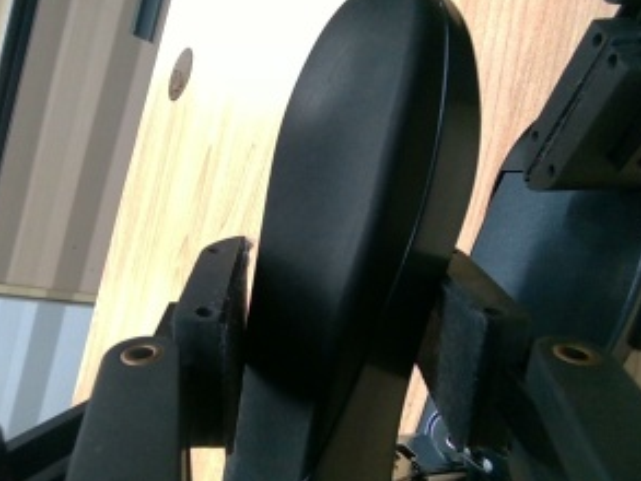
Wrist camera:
Question: Work out whether the spot at pixel column 68, row 272 or the spot at pixel column 259, row 143 is the more distant one.
Answer: the spot at pixel column 68, row 272

Question: how far is the spot at pixel column 20, row 333 from the spot at pixel column 259, row 143 in real life
Roughly is fine.
Answer: 51 inches

Question: How far back from the lens is the spot at pixel column 331, row 230? Roughly is fine.
Answer: 3 inches

Question: which one is more distant the spot at pixel column 33, row 442 or the spot at pixel column 20, row 333
Answer: the spot at pixel column 20, row 333

Question: what depth is the spot at pixel column 502, row 18 at
Roughly is fine.
Answer: 7 inches

Question: What's the depth to the spot at pixel column 504, row 431? Roughly is fine.
Answer: 3 inches

Question: How far are the spot at pixel column 504, row 431 and the spot at pixel column 33, row 442 from each other? Roughly is fine.
Answer: 3 inches

